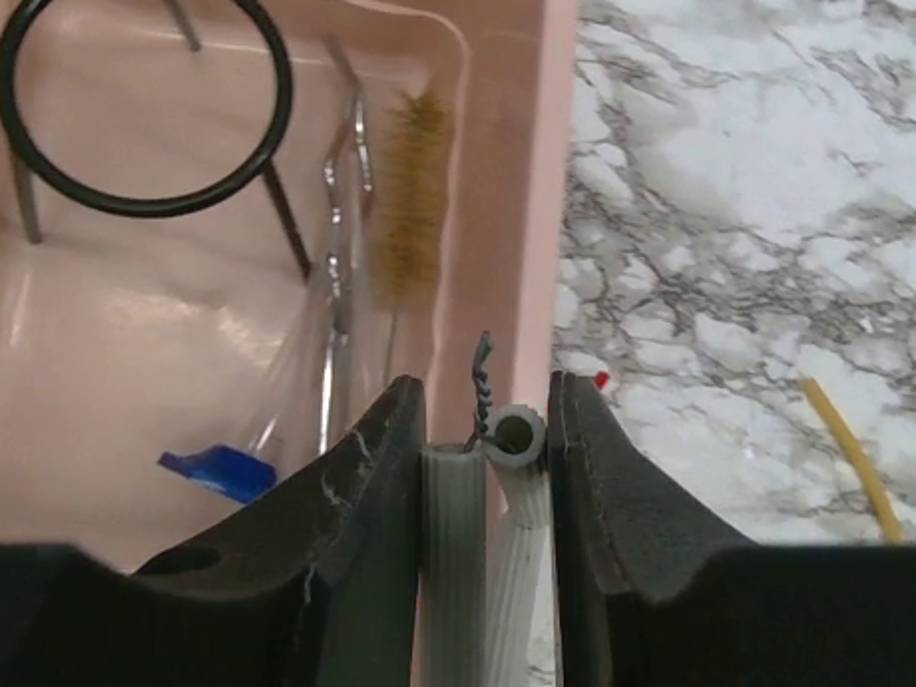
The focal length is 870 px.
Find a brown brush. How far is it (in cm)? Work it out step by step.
Pixel: (413, 154)
Endpoints: (374, 229), (440, 234)
Span in the image = sqrt((440 - 374)^2 + (234 - 229)^2) = 66 px
Real span: about 2.9 cm
Distance = focal length * real span / span in the image = 870 * 2.9 / 66 = 38.2 cm
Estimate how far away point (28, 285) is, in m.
0.35
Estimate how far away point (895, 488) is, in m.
0.44
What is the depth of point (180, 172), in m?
0.37
